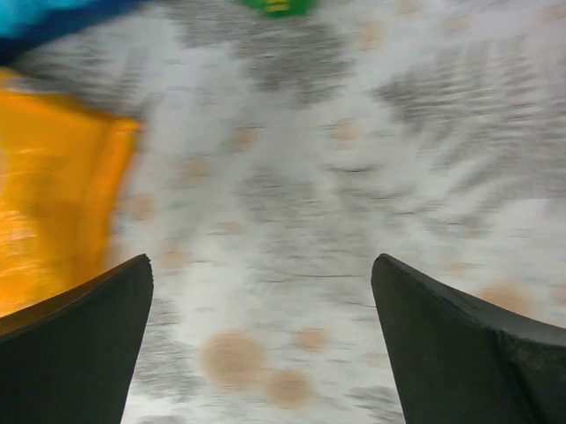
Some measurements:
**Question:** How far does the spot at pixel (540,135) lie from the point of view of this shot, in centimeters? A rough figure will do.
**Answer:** 24 cm.

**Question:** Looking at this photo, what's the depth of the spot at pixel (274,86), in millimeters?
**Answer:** 229 mm.

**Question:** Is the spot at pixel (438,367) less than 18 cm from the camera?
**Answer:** Yep.

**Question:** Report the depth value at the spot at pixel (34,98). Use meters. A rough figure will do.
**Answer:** 0.18 m.

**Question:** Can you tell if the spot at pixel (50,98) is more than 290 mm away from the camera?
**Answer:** Nope.

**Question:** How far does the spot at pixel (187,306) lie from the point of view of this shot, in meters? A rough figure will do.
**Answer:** 0.24 m.

